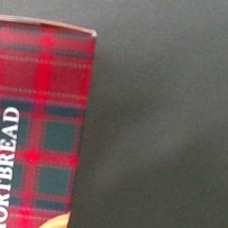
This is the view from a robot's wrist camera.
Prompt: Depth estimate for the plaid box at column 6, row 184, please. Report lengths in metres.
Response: 0.112 m

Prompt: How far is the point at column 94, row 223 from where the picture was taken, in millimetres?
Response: 225 mm

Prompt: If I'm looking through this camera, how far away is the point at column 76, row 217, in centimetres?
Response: 22.3 cm

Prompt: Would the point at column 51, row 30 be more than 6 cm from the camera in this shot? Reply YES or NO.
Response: YES

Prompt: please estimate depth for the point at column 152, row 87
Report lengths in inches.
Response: 8.7 in

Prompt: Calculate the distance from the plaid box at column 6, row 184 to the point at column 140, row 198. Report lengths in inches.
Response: 4.9 in

